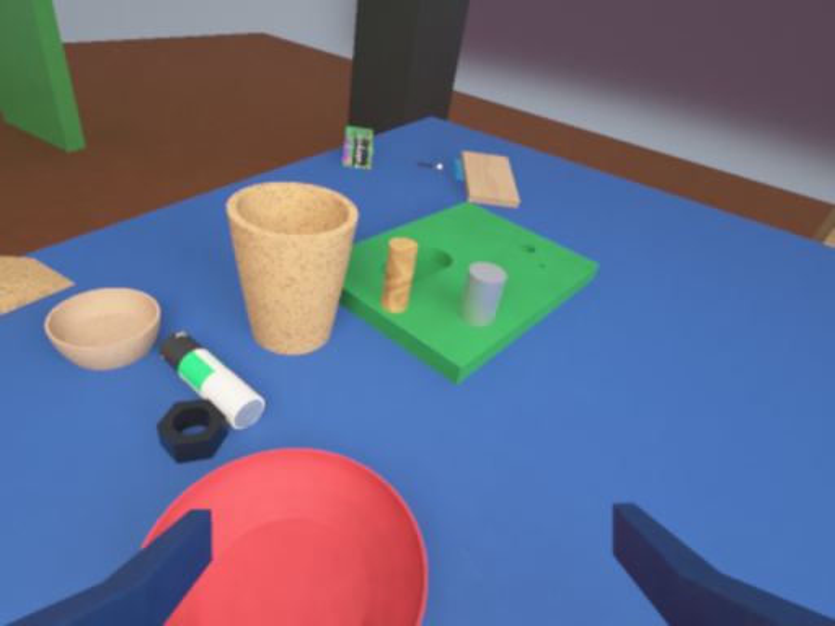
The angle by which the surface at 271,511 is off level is 32 degrees.
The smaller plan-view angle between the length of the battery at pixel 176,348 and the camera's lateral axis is 40 degrees.
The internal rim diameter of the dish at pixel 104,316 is 5 cm.
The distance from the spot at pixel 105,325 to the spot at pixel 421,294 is 19 cm.
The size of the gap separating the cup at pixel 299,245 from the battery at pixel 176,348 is 3 cm.
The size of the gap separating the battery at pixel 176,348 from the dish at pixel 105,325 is 1 cm.
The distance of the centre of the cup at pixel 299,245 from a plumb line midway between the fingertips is 20 cm.
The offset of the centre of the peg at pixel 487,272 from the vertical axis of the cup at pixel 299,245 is 12 cm.
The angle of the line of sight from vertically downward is 54 degrees.
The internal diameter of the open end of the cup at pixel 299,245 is 6 cm.
